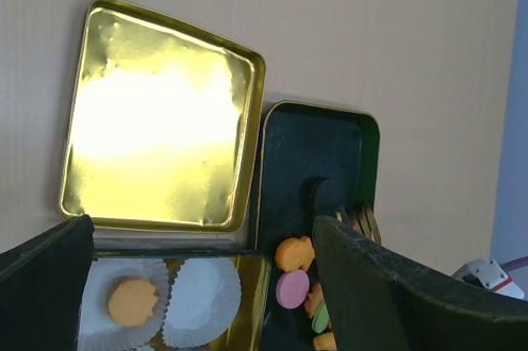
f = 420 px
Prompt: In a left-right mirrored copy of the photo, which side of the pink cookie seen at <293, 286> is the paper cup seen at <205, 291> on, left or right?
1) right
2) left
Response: 1

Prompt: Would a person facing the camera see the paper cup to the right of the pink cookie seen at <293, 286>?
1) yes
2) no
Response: 1

